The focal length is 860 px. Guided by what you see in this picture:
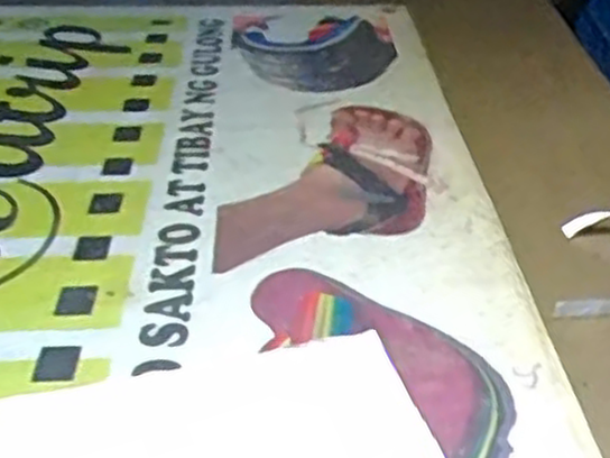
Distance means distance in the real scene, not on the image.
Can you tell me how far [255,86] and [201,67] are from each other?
8.0cm

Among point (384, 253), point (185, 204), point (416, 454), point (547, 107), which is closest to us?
point (416, 454)

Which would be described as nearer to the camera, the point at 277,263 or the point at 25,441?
the point at 25,441

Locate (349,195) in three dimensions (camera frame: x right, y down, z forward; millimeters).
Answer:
(38, -29, 738)

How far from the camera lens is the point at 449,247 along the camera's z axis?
0.67 meters

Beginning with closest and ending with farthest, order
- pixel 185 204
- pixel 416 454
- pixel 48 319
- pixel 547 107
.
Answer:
1. pixel 416 454
2. pixel 48 319
3. pixel 185 204
4. pixel 547 107

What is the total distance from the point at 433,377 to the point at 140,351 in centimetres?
19.0

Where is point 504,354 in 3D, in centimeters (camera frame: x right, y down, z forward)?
(13.1, 8.2, 55.9)

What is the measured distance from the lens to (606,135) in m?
0.83

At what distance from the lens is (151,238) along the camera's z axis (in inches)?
26.75

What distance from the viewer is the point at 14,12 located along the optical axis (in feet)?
3.79

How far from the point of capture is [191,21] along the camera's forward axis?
1100 mm

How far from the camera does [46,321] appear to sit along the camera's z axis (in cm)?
59.3

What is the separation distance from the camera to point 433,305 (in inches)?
23.51

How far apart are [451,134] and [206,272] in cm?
31.4

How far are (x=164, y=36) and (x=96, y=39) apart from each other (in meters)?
0.08

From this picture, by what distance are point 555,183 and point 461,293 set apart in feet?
0.76

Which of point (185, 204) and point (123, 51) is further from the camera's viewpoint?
point (123, 51)

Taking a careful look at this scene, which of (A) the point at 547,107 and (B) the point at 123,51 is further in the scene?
(B) the point at 123,51

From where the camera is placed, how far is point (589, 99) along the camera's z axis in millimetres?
891

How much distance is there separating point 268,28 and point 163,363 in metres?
0.64

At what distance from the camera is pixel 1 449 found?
1.626ft

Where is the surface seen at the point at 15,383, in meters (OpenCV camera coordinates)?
(-0.178, 0.095, 0.537)
